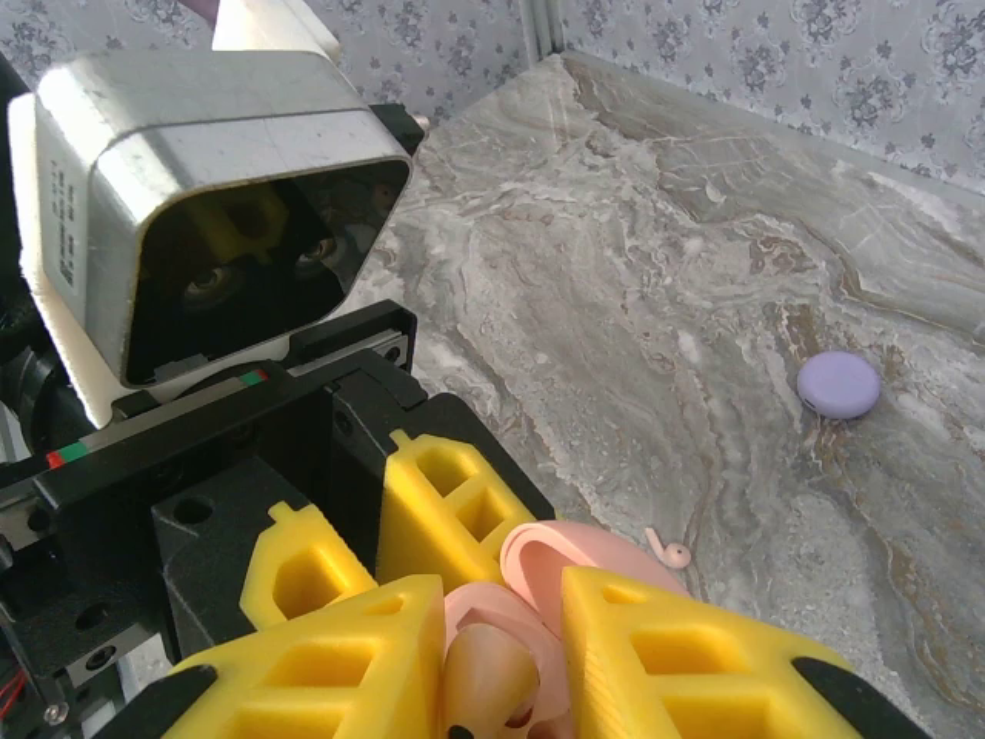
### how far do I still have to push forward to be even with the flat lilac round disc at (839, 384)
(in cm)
Looks like 28.6 cm.

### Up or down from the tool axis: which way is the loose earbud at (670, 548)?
You'd move down.

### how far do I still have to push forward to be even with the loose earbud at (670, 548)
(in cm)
Looks like 22.0 cm.

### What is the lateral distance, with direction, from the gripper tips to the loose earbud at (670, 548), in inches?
4.3 in right.

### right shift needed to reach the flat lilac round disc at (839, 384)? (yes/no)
Yes

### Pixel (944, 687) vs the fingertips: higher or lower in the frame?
Pixel (944, 687) is lower in the frame.

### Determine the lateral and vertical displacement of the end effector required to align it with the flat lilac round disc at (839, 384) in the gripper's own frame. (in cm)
It's 23.0 cm right and 10.6 cm down.

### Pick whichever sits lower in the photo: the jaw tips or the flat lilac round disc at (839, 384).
The jaw tips are lower in the photo.

